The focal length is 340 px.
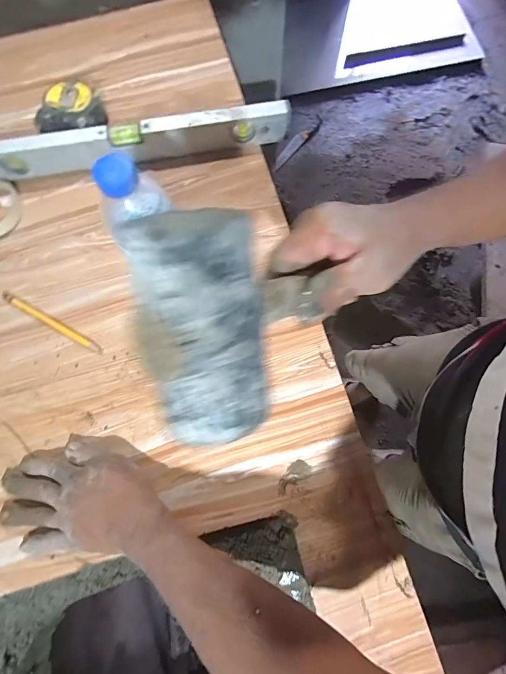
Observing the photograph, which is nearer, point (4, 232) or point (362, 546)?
point (362, 546)

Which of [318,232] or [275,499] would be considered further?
[275,499]

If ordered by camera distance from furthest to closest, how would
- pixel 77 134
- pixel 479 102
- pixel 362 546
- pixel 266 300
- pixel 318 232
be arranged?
1. pixel 479 102
2. pixel 77 134
3. pixel 362 546
4. pixel 318 232
5. pixel 266 300

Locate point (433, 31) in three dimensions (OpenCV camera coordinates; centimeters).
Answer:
(108.5, -184.0, 204.8)

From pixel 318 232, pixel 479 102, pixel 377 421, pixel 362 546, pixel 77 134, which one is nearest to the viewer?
pixel 318 232

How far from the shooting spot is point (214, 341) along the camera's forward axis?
5.95 inches

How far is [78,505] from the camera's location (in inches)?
13.93

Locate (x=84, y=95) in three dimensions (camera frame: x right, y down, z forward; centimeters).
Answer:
(-24.8, -35.4, 49.9)

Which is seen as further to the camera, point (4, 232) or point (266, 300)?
point (4, 232)

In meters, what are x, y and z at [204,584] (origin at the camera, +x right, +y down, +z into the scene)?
(-0.039, 0.204, 0.279)

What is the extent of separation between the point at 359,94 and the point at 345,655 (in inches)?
90.22

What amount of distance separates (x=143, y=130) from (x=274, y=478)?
48.7 cm

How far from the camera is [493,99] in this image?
180.5 cm

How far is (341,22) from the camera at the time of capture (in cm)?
215.6

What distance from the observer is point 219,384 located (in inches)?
6.27

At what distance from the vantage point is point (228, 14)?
68.6cm

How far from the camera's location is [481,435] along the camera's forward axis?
0.944 feet

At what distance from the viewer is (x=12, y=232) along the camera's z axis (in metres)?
0.493

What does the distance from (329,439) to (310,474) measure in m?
0.046

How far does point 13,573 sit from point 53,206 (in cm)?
47.6

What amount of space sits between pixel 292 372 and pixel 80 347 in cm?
27.6

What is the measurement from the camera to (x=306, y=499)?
1.283ft

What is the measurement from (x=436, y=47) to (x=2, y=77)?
230.7 cm
